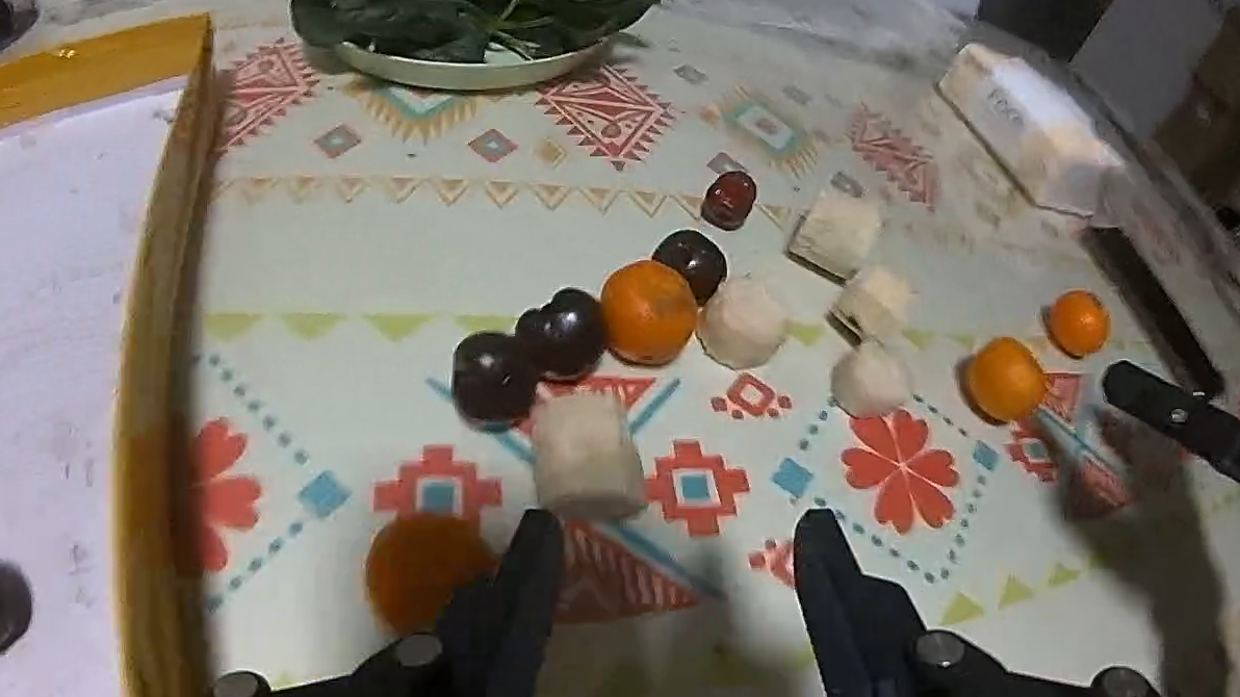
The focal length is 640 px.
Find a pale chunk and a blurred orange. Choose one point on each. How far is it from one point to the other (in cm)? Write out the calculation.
Pale chunk: at (588, 457), depth ~ 16.4 cm
Blurred orange: at (421, 571), depth ~ 13.3 cm
Gap across the image ~ 4.3 cm
Depth gap = 16.4 - 13.3 = 3.1 cm
Straight-line distance = sqrt(gap across the image**2 + depth gap**2) = sqrt(4.3**2 + 3.1**2) = 5.3 cm
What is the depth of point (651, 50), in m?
0.36
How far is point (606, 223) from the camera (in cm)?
25.5
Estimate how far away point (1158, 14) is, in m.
1.53
